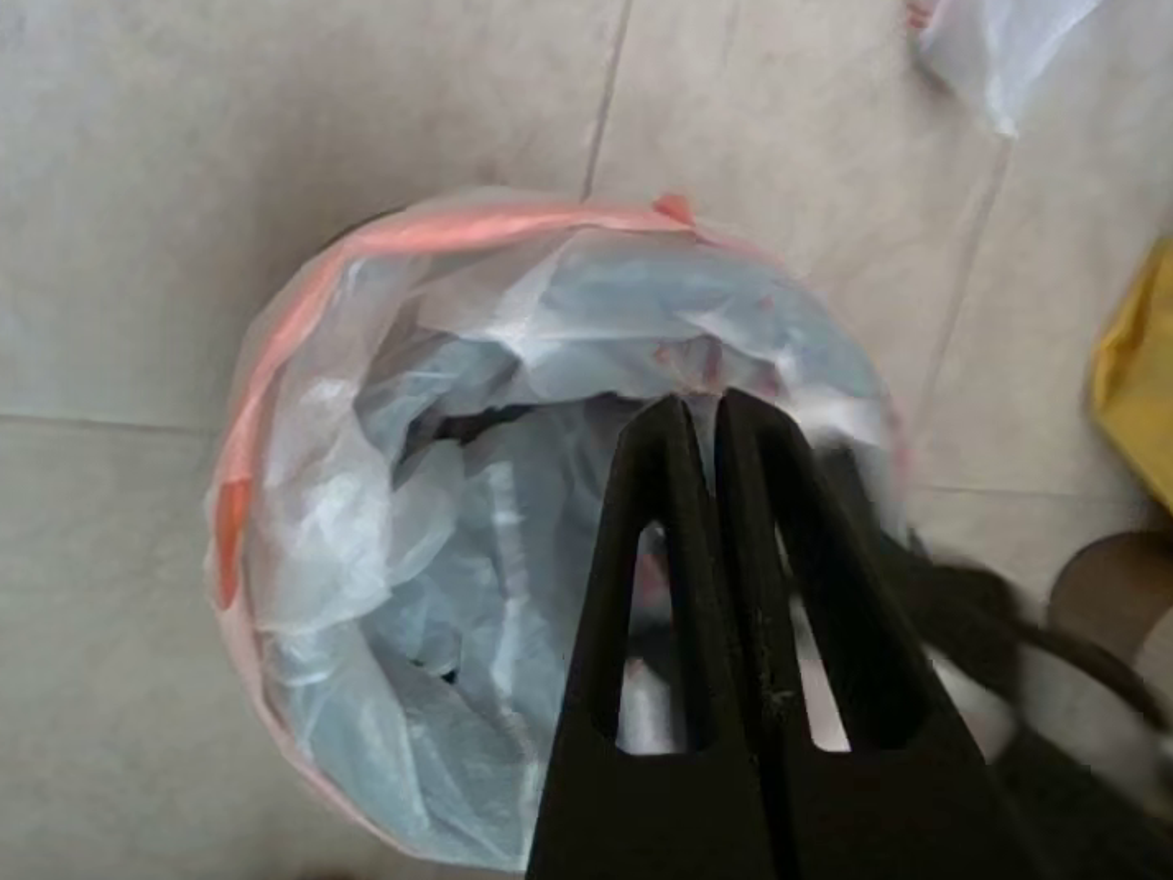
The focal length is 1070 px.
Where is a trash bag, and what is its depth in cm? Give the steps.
Pixel: (474, 336)
Endpoints: (255, 707), (762, 255)
Size in pixels = sqrt((762 - 255)^2 + (707 - 255)^2) = 679 px
Actual size: about 22.9 cm
Distance from the camera = focal length * actual size / size in pixels = 1070 * 22.9 / 679 = 36.1 cm
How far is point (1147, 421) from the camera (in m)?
0.816
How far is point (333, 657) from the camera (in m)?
0.348
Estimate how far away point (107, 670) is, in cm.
61.2
